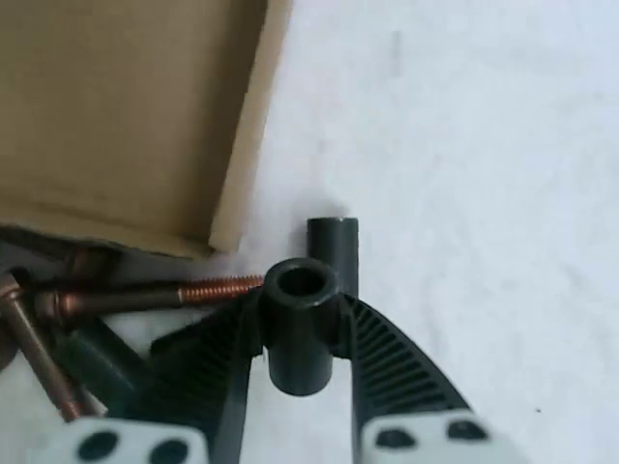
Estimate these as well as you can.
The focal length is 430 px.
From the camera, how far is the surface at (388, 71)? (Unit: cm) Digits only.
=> 16.0
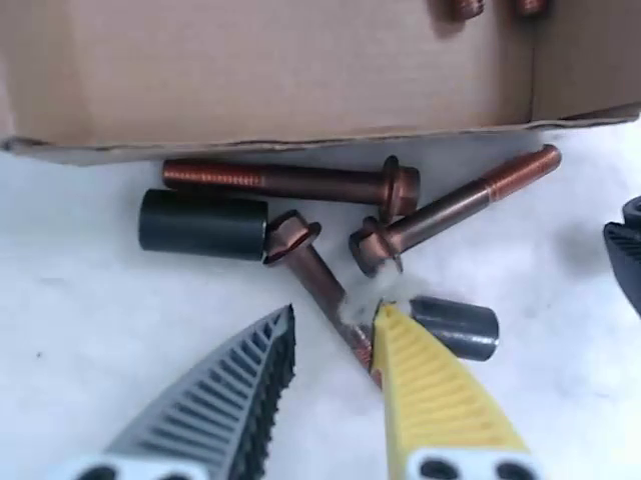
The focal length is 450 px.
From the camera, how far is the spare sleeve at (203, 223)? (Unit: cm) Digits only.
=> 13.9
